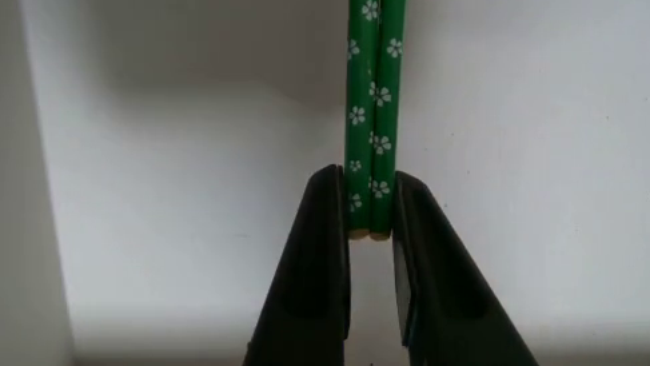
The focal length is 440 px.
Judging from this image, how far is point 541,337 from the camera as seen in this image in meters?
0.224

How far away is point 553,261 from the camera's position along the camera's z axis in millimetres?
201

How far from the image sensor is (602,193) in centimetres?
18.5

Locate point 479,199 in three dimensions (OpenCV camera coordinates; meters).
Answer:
(0.064, 0.007, 0.179)

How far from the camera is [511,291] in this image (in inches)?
8.10

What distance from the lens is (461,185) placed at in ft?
0.573

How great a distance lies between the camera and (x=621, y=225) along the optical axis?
0.195 metres

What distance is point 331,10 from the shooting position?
141 mm

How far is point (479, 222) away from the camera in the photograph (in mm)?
183

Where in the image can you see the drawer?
(178, 156)
